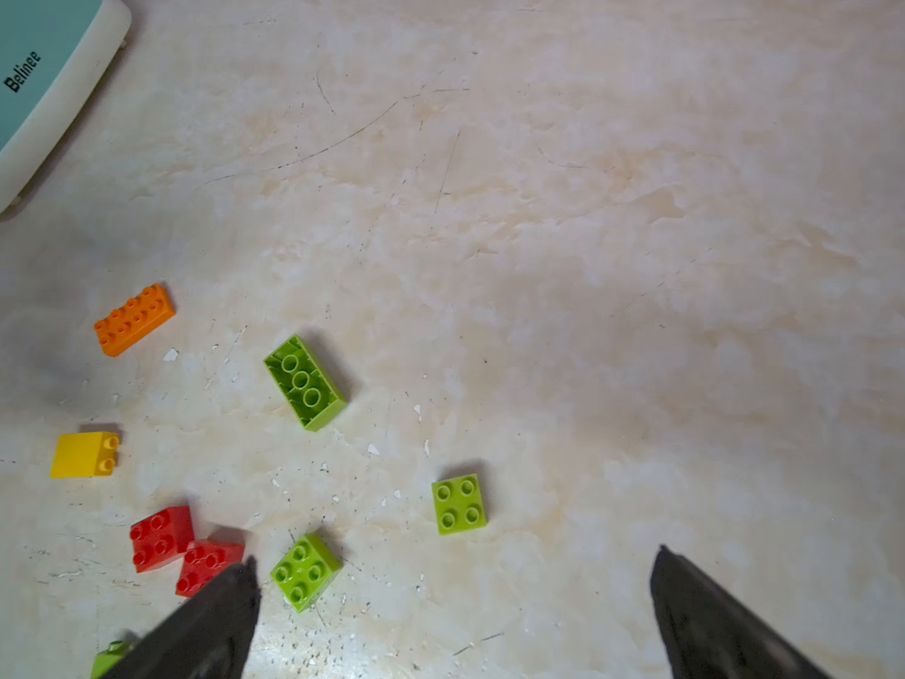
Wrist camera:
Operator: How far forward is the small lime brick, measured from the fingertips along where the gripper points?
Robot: Measured along the approach axis, the fingertips are short of the small lime brick by 13.9 cm.
